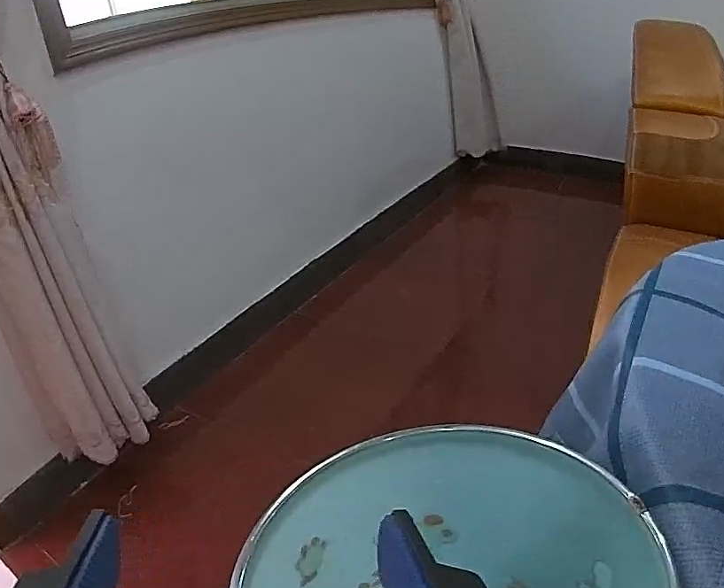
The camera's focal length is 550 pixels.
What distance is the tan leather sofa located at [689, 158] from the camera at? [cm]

107.8cm

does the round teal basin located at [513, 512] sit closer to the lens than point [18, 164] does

Yes

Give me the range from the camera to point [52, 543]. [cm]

94.3cm

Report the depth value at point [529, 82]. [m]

2.455m

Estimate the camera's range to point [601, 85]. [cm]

231.1cm

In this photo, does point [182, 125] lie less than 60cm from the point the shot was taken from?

No

